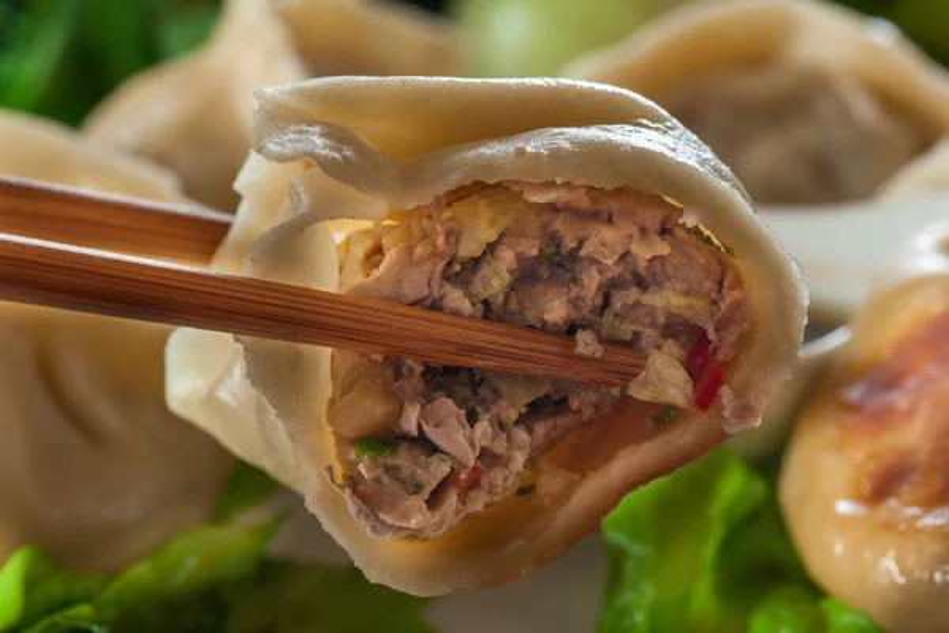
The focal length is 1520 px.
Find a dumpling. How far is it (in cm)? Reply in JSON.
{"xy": [510, 258], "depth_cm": 10.4}
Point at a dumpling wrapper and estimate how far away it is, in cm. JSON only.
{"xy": [405, 173], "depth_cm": 10.5}
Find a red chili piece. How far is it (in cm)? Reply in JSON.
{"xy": [704, 372], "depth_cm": 10.7}
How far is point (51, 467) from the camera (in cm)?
14.1
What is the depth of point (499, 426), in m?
0.11
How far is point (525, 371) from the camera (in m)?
0.10
